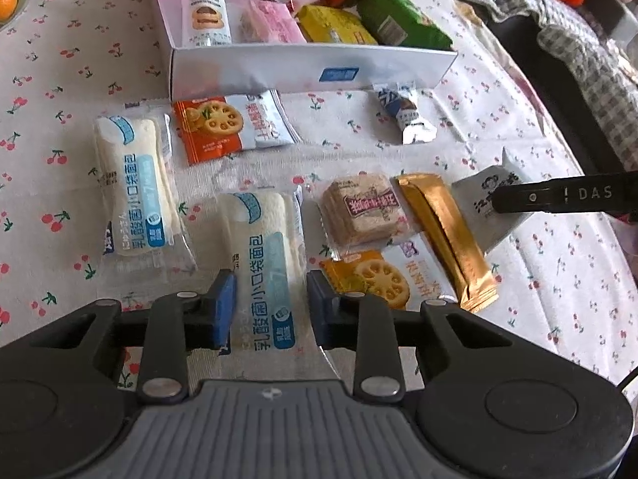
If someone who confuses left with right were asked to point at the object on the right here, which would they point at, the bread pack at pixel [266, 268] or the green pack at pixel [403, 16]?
the bread pack
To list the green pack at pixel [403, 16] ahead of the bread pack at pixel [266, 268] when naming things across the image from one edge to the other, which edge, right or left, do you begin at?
right
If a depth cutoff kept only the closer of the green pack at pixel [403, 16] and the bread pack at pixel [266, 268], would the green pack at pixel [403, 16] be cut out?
yes
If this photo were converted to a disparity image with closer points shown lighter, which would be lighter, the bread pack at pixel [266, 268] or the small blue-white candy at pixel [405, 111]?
the bread pack
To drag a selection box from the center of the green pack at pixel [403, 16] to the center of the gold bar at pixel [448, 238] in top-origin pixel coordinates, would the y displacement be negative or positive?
positive
